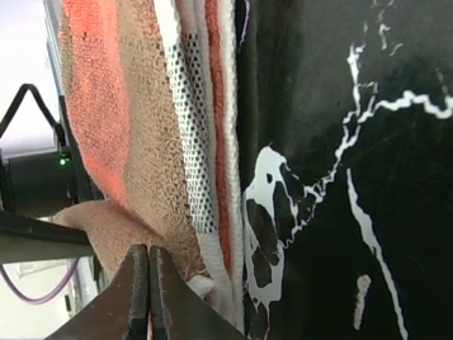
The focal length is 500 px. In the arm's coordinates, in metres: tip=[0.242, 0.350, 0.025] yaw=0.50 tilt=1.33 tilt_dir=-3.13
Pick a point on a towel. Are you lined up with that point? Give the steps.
Towel: at (145, 51)
Where the gripper would land if lowered straight down: (149, 254)
Gap right in the image ≈ -0.003 m
Gap up in the image ≈ 0.059 m
Image right, in the arm's axes = (cos(yaw), sin(yaw)) = (cos(0.50), sin(0.50)) = (0.878, 0.479)
Image up, in the arm's axes = (-sin(yaw), cos(yaw)) = (-0.479, 0.878)
Move = gap right × image right + gap up × image up = -0.003 × (0.878, 0.479) + 0.059 × (-0.479, 0.878) = (-0.031, 0.050) m
Target = tip + move = (0.242, 0.350) + (-0.031, 0.050) = (0.211, 0.400) m
Distance to move = √((-0.031)² + 0.050²) = 0.059 m
Lined up (within 0.02 m)? 0.059 ≥ 0.02, so no
